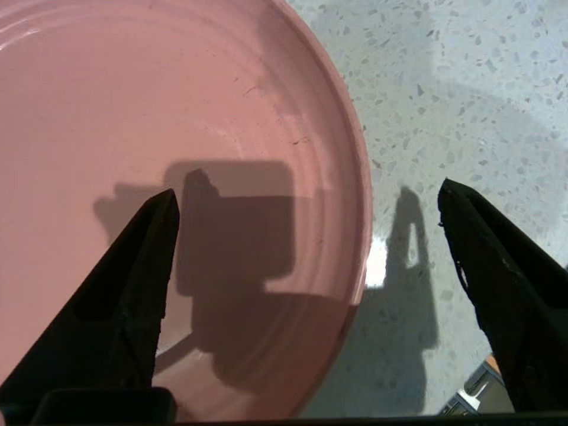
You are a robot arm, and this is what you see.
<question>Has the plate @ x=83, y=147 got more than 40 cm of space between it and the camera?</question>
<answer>no</answer>
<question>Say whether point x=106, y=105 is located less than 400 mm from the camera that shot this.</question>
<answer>yes</answer>
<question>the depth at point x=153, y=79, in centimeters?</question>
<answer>Looks like 17.1 cm.</answer>
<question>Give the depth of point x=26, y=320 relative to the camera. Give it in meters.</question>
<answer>It's about 0.162 m away.</answer>
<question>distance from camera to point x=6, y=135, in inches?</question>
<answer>Roughly 6.7 in.</answer>
